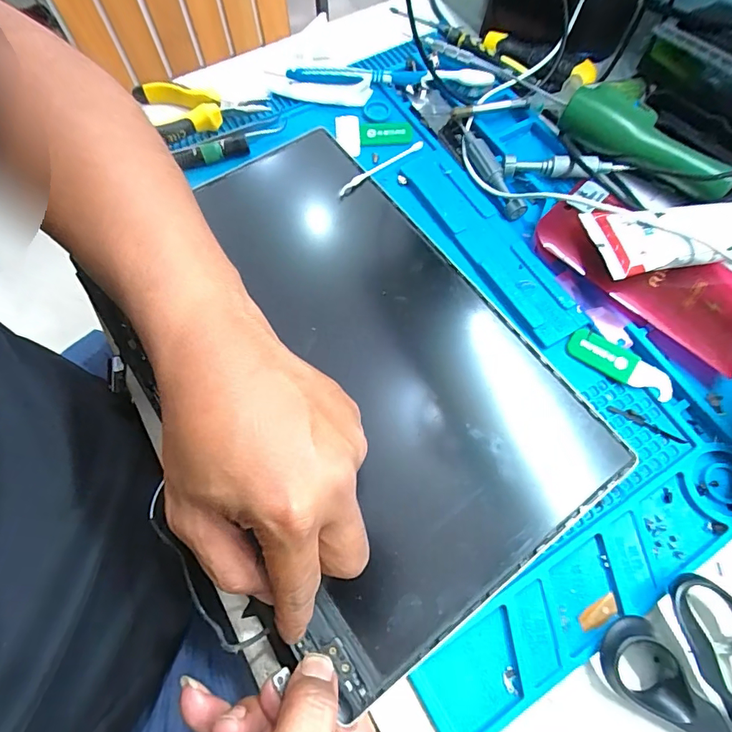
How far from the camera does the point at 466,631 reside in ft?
0.796

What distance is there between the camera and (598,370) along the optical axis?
0.300 meters

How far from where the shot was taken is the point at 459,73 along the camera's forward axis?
0.384 meters

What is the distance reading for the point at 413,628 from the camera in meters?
0.236

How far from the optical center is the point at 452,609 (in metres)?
0.240

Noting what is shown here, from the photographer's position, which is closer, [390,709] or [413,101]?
[390,709]

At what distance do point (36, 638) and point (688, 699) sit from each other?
0.318 m

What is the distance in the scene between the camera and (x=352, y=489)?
18.9cm

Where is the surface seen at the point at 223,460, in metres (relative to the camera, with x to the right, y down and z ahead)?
(-0.057, 0.038, 0.175)

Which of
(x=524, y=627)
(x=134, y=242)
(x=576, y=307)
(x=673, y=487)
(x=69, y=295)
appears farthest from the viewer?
(x=69, y=295)

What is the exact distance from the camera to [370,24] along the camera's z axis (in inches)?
17.27

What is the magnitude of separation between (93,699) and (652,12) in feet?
2.147

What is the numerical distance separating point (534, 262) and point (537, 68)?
191mm

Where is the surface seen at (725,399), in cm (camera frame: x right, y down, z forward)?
(24.2, 2.2, 29.5)

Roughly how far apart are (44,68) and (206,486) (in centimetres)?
23.5

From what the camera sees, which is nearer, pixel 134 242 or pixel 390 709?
pixel 134 242

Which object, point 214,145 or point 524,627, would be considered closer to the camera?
point 524,627

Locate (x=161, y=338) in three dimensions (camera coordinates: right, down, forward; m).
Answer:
(-0.093, -0.012, 0.199)

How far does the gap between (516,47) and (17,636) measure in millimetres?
537

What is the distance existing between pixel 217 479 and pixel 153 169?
0.176m

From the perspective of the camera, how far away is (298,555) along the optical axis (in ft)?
0.586

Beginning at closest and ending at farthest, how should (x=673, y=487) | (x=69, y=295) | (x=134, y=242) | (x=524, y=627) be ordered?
(x=134, y=242) < (x=524, y=627) < (x=673, y=487) < (x=69, y=295)

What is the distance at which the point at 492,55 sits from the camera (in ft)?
1.280
